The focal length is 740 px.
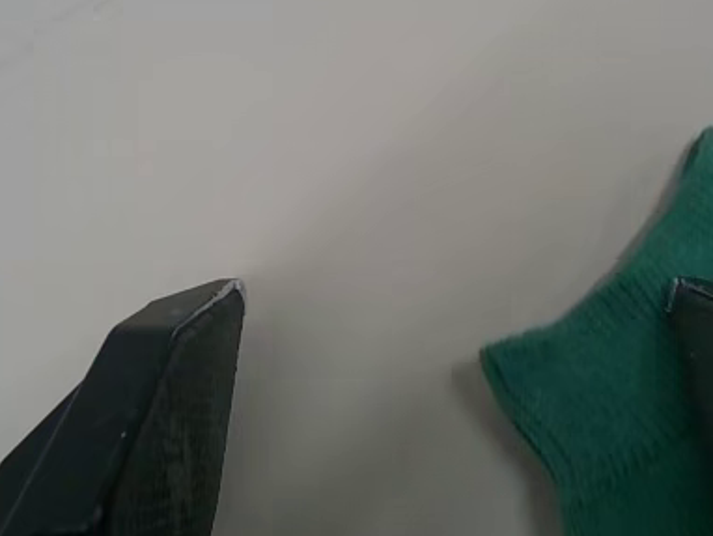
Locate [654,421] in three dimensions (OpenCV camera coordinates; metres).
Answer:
(0.038, 0.020, 0.093)

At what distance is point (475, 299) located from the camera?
10.6 centimetres

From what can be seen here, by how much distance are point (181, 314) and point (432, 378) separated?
0.037m

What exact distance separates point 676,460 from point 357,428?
41 millimetres

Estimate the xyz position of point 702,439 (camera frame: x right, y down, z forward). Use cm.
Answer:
(4.3, 2.1, 9.0)

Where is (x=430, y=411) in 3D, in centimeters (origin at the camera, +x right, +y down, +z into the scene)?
(1.0, 1.9, 10.1)

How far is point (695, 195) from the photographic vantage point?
106 millimetres

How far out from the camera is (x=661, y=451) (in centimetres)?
9.1

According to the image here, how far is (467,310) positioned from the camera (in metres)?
0.105

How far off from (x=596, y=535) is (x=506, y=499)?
1.3cm

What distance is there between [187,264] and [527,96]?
5.9cm

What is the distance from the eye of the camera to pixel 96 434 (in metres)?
0.064

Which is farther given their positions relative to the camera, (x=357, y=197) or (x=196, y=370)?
(x=357, y=197)

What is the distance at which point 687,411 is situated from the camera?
9.3 centimetres

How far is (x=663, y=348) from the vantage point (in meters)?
0.097

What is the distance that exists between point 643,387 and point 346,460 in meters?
0.040

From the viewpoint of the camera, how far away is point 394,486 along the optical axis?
98 millimetres

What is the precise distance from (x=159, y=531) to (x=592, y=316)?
0.062m

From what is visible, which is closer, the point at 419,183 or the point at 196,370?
the point at 196,370

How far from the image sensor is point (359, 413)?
3.95 inches
